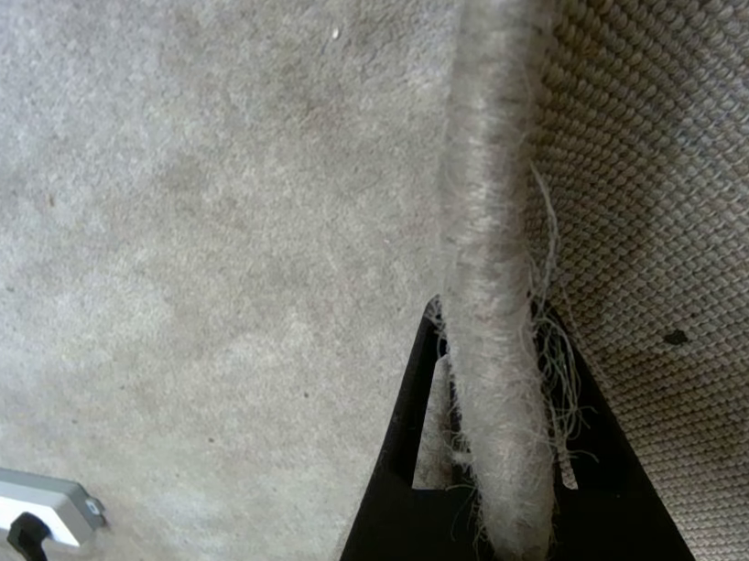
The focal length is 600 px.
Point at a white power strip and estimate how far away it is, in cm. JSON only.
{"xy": [7, 498], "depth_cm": 54.3}
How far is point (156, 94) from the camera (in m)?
0.279
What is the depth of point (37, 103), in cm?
30.4
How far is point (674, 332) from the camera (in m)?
0.201
